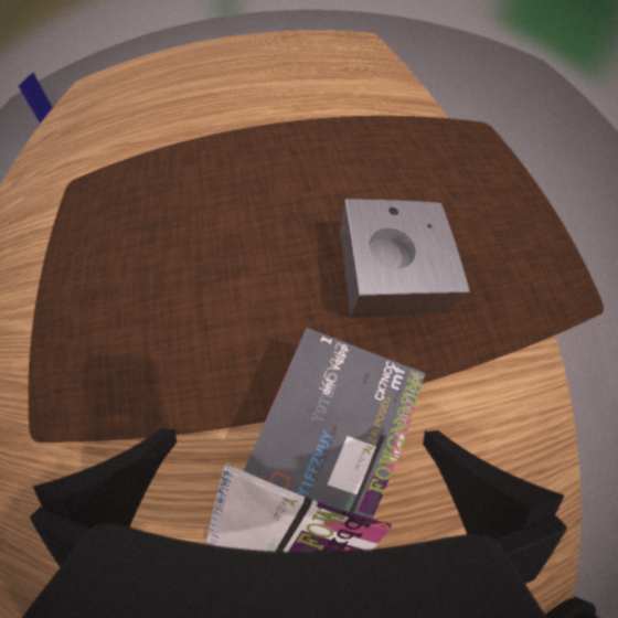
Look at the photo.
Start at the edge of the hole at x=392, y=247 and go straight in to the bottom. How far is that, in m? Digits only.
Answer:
0.012
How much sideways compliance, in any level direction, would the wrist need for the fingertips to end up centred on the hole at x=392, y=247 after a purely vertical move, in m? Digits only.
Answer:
0.130
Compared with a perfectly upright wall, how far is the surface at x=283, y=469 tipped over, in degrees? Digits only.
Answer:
90
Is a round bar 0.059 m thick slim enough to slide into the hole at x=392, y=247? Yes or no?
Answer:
no
